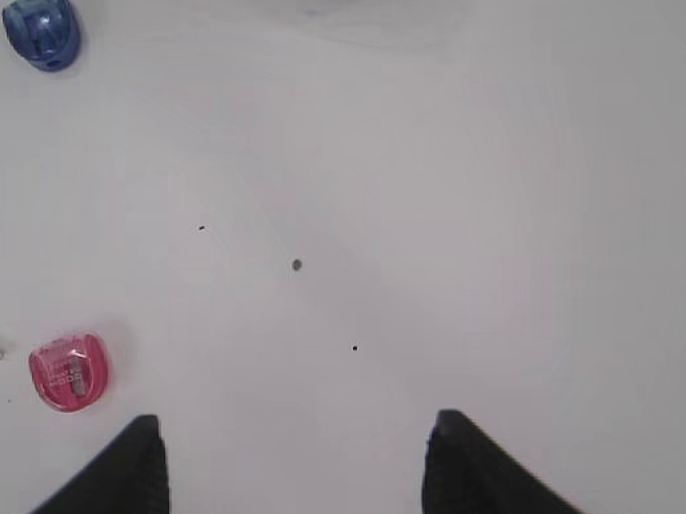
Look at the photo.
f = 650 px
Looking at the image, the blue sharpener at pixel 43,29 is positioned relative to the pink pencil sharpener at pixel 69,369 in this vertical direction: up.
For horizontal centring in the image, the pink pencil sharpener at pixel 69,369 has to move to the right.
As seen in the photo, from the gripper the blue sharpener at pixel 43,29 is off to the left.
